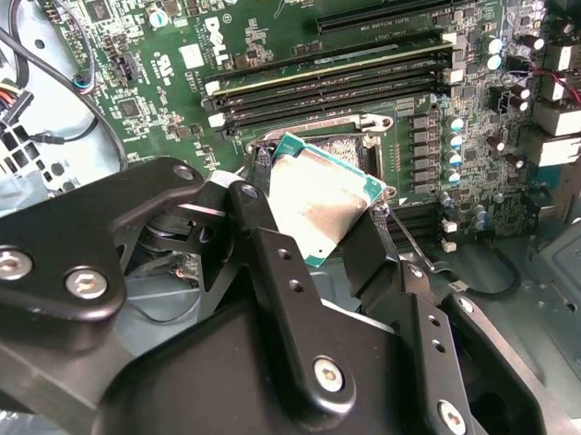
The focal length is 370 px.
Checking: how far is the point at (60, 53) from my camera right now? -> Approx. 232 mm
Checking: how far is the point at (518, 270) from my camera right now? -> Approx. 272 mm
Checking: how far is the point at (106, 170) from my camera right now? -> Approx. 283 mm
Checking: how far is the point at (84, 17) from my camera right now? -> Approx. 213 mm
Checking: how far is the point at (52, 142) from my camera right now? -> Approx. 262 mm
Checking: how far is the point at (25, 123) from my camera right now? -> Approx. 257 mm
